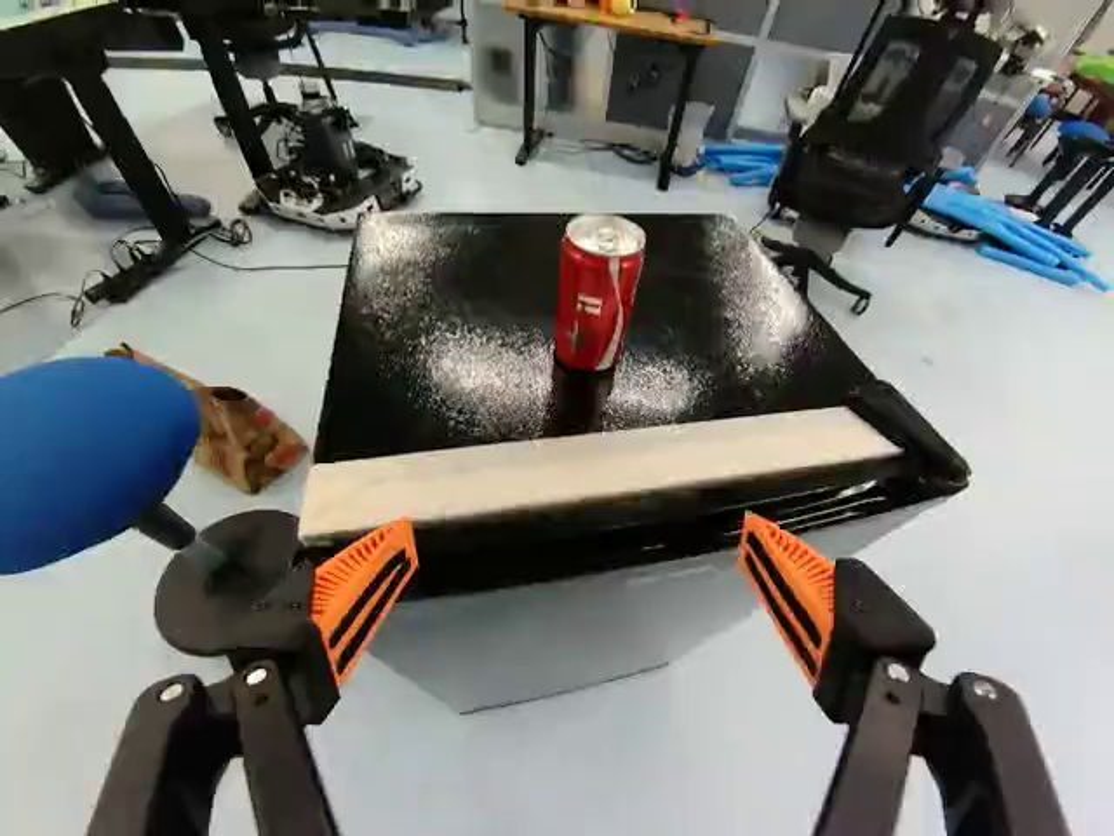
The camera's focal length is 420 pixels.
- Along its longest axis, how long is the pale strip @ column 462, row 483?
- 0.418 m
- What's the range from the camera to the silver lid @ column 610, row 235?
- 0.279 m
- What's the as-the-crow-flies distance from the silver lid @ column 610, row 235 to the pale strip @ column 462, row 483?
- 0.191 m
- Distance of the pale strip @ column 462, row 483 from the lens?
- 0.271 m
